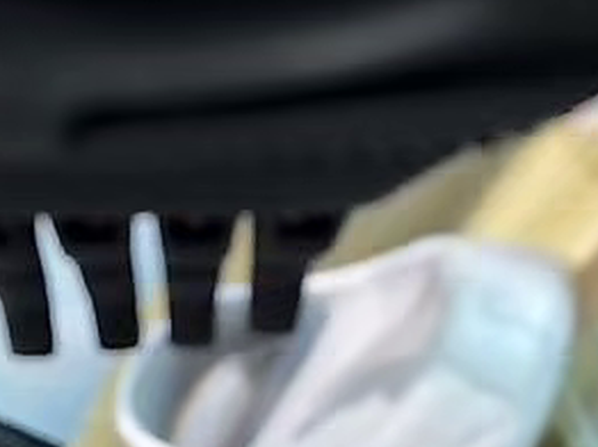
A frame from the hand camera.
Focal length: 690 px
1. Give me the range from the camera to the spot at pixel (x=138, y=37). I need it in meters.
Approximately 0.052 m.
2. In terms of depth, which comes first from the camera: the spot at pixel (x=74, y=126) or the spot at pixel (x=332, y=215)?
It looks like the spot at pixel (x=74, y=126) is nearer.
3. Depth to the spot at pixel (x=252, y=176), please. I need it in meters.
It's roughly 0.071 m from the lens.
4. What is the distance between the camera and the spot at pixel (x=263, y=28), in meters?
0.053 m.
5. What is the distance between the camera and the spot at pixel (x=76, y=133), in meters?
The camera is 0.060 m from the spot at pixel (x=76, y=133).
